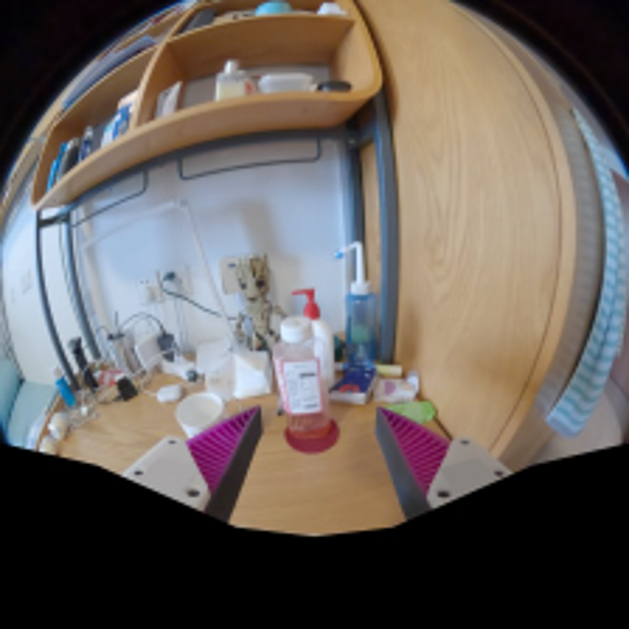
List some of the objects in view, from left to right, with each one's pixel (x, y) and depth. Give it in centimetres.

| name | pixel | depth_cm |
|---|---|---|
| black power adapter | [127, 391] | 42.0 |
| black power adapter | [167, 343] | 50.9 |
| white computer mouse | [167, 394] | 42.6 |
| white cup | [197, 411] | 30.6 |
| white tissue pack | [251, 369] | 43.1 |
| clear plastic bottle | [301, 386] | 29.7 |
| red round coaster | [304, 445] | 33.6 |
| blue irrigator bottle | [360, 304] | 47.2 |
| green packet | [416, 411] | 35.8 |

